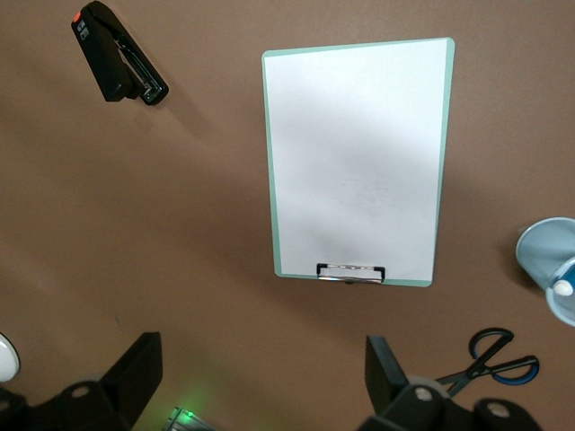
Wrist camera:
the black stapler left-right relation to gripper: left
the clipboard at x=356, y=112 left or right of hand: right
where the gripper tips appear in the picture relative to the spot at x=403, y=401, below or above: above
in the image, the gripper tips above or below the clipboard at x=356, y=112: below
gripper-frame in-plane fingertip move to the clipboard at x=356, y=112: right by 3.8in, up by 6.2in
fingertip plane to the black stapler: 11.1in
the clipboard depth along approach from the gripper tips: 11.1in
